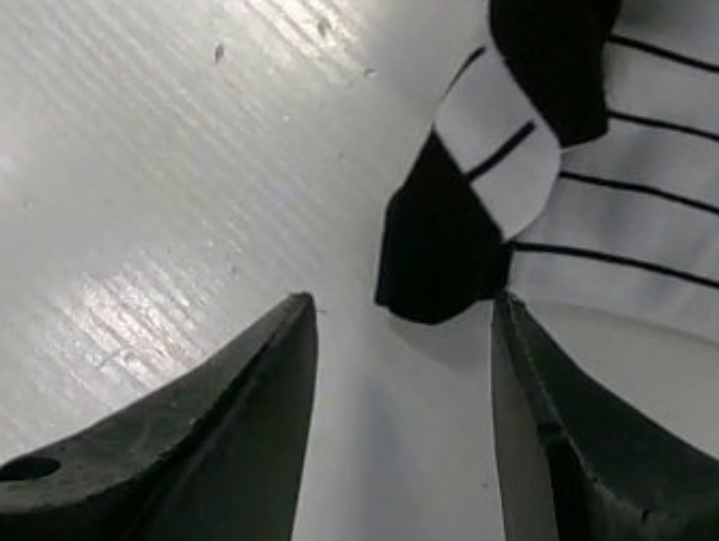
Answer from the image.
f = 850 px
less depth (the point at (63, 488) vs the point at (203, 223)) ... The point at (63, 488)
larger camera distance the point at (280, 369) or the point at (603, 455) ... The point at (280, 369)
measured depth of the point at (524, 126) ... 171 mm
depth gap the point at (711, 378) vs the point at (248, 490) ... 85 mm
